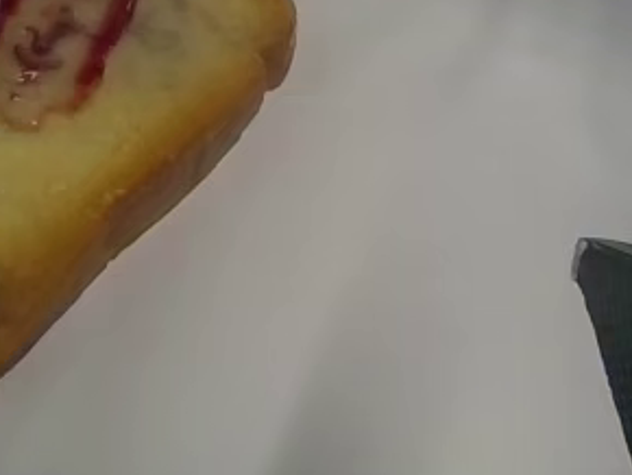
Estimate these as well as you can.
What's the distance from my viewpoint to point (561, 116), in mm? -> Approximately 265 millimetres
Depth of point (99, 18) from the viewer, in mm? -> Approximately 199 millimetres
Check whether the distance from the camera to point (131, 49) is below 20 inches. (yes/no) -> Yes
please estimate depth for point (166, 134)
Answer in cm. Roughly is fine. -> Approximately 19 centimetres
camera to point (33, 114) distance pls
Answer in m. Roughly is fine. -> Approximately 0.17 metres
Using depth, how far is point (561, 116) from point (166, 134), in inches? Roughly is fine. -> Approximately 5 inches
